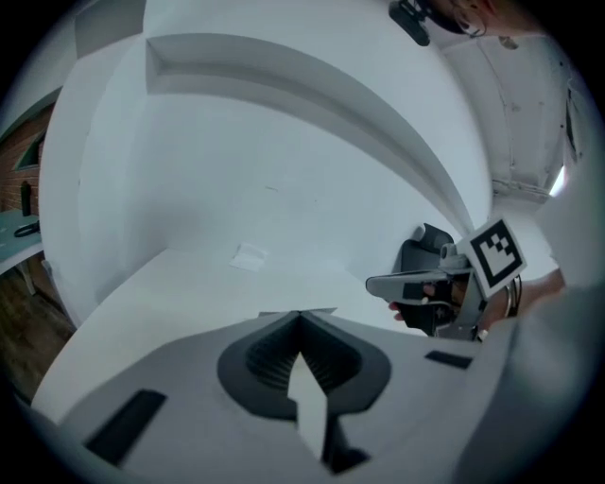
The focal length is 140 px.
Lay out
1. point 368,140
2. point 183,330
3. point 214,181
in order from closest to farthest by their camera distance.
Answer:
1. point 183,330
2. point 214,181
3. point 368,140

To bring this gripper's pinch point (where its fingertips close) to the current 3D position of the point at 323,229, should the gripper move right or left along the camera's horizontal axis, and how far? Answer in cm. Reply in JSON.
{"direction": "right", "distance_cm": 8.3}

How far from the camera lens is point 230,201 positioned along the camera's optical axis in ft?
1.465

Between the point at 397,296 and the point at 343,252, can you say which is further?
the point at 343,252

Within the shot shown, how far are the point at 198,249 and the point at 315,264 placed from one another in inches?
18.89

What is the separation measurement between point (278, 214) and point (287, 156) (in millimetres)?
212

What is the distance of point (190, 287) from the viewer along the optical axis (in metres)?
0.290

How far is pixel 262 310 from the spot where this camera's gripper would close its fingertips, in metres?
0.254

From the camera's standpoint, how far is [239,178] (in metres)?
0.433

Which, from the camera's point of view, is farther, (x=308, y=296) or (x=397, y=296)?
(x=308, y=296)

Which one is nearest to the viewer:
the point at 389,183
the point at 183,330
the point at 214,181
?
the point at 183,330

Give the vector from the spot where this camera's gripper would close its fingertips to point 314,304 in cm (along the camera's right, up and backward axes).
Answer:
(2.7, -12.9, -28.0)

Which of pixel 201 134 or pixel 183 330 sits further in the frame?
pixel 201 134

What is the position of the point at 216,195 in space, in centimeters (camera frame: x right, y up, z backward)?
(-28.9, 15.7, -42.4)

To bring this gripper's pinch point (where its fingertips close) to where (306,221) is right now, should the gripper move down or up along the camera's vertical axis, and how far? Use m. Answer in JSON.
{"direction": "up", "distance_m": 0.133}

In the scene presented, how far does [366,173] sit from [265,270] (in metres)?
0.598

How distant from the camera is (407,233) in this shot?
81.0 centimetres

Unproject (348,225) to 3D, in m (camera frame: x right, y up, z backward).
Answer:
(0.210, 0.075, -0.630)

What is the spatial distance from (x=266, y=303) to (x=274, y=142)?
0.512m

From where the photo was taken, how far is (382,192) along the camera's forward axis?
63.9cm

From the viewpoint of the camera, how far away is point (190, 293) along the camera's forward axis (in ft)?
0.900

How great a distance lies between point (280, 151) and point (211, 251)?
43.8 cm

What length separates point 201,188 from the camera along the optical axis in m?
0.401

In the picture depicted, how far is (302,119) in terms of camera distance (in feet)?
1.409

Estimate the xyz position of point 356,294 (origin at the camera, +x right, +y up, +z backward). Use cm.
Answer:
(20.6, -19.9, -50.0)

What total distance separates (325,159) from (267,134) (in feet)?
0.761

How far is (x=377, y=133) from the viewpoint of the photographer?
535 millimetres
